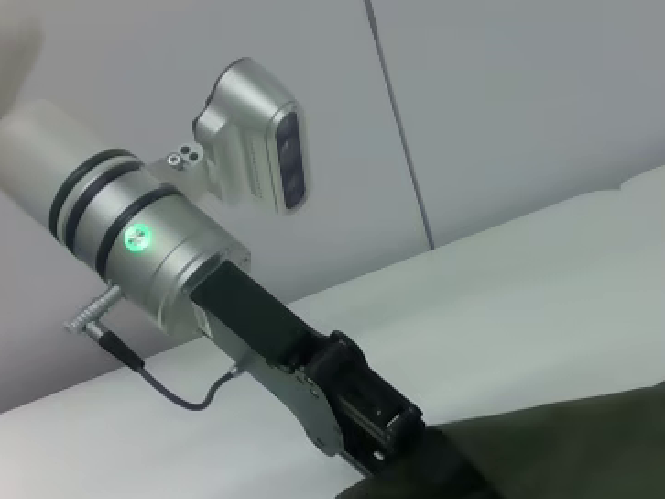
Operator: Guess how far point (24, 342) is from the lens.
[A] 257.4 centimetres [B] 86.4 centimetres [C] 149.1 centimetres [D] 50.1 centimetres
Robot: B
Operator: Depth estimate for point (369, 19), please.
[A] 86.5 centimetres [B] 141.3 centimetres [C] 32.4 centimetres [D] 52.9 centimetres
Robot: A
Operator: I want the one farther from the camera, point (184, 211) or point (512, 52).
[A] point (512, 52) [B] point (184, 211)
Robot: A
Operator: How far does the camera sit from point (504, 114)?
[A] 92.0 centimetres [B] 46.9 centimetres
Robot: A
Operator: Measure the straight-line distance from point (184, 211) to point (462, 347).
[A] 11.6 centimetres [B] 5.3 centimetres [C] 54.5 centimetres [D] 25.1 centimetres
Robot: D
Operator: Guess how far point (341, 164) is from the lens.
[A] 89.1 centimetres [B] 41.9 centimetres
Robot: A
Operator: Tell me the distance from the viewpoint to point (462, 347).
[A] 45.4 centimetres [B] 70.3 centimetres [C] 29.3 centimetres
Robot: B
